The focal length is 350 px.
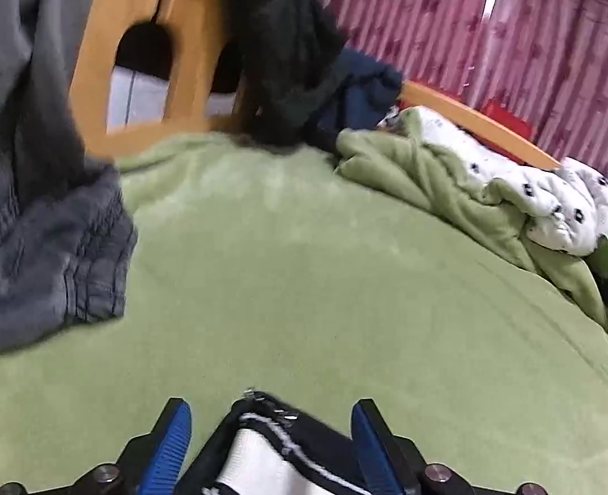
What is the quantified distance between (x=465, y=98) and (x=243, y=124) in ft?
5.825

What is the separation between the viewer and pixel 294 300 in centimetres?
27.7

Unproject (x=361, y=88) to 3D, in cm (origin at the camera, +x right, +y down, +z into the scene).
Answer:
(15.1, -41.2, 81.6)

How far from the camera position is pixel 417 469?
2.80 inches

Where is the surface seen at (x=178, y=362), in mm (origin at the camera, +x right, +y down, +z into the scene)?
(-75, 67, 188)

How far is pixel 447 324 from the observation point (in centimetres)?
32.0

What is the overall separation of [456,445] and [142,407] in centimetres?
20.1

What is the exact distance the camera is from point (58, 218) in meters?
0.236

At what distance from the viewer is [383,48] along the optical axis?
75.42 inches

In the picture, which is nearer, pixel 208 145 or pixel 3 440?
pixel 3 440

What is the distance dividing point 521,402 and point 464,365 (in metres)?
0.071

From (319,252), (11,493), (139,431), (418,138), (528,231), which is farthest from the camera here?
(418,138)

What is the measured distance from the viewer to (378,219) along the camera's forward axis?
1.712ft

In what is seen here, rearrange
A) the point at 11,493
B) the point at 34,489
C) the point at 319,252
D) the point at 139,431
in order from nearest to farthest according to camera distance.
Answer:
the point at 11,493 < the point at 34,489 < the point at 139,431 < the point at 319,252

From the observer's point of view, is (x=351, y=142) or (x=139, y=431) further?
(x=351, y=142)

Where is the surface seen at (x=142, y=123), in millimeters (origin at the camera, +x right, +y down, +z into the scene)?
(-233, -197, 458)

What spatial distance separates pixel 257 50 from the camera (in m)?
0.539

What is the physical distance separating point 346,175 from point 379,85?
0.337 metres

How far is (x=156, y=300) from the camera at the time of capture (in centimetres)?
22.9

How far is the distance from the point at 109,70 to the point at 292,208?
296mm

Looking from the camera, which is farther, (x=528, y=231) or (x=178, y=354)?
(x=528, y=231)

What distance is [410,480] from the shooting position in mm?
67

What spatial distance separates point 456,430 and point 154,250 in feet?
0.923
